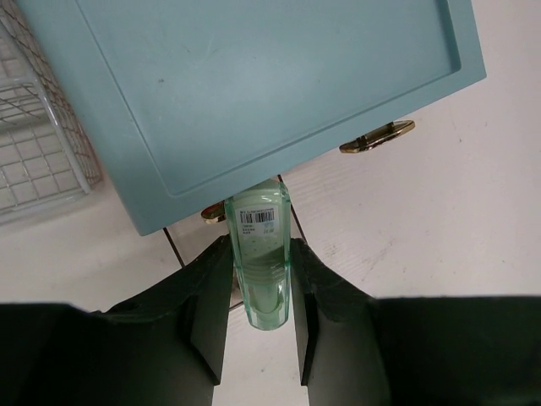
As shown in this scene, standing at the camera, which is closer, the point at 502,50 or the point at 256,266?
the point at 256,266

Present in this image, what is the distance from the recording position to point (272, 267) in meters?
0.145

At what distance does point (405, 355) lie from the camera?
0.030 meters

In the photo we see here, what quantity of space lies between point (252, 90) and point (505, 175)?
1.177 ft

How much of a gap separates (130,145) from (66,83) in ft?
0.082

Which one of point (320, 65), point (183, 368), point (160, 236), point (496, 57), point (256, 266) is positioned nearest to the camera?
point (183, 368)

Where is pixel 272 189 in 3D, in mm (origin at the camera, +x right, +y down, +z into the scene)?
(0, -7, 132)

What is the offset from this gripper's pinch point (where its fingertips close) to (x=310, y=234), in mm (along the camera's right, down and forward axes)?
(40, 8, 147)

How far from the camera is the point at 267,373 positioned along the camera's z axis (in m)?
0.301

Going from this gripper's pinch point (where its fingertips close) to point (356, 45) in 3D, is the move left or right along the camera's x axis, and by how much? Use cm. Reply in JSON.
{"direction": "right", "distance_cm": 3.8}

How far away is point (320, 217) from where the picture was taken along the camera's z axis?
0.297 m

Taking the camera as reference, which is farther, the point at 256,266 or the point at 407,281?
the point at 407,281

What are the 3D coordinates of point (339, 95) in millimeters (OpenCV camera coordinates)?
(26, -43, 128)

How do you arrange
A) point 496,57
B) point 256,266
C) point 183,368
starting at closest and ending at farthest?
point 183,368, point 256,266, point 496,57

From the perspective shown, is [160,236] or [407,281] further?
[407,281]

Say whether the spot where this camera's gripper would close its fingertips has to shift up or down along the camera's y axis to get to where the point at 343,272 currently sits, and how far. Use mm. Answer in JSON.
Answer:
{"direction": "down", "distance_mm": 45}

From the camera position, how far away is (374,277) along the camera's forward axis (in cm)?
32.4

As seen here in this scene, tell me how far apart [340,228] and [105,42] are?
244 millimetres

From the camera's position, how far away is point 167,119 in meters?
0.110

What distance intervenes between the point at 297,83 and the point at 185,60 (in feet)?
0.133

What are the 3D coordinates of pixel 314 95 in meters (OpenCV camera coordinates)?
(0.016, -0.042, 0.124)

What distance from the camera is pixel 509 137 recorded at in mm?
354

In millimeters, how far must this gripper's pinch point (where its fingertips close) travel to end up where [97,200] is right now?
151

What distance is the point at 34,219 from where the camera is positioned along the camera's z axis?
0.744ft

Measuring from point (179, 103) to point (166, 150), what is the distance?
0.016m

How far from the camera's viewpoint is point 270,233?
0.136m

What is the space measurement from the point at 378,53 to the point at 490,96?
11.15 inches
